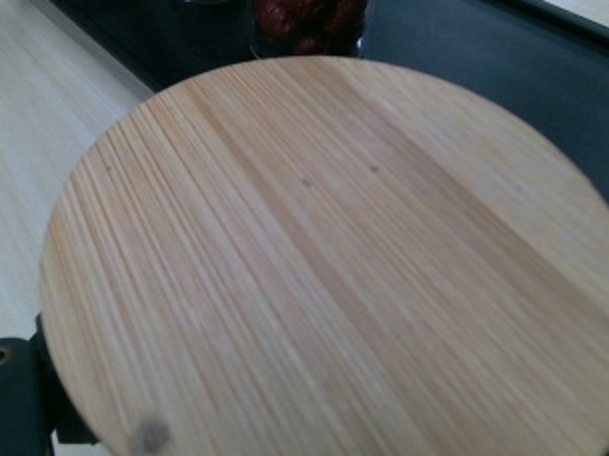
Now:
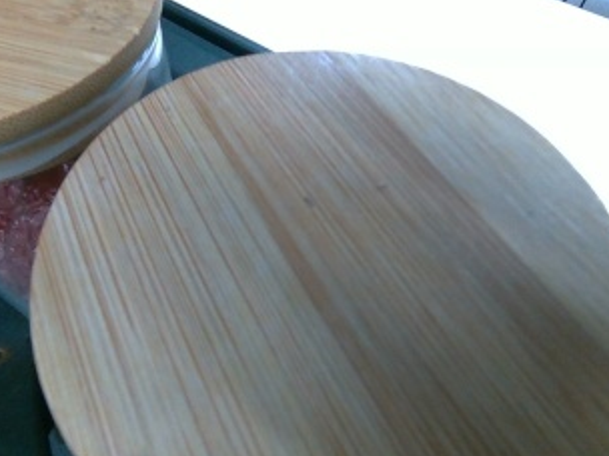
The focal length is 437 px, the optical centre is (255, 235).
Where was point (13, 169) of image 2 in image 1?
out of view
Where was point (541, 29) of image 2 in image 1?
out of view
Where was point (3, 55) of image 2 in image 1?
out of view
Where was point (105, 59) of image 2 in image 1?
out of view
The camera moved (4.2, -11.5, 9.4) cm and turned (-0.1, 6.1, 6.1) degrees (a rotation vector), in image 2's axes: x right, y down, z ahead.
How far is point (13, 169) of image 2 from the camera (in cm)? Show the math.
In image 1: out of view, so can't triangulate
Estimated depth ≈ 6.8 cm
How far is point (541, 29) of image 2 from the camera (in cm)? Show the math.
In image 1: out of view, so can't triangulate
Estimated depth ≈ 24.1 cm
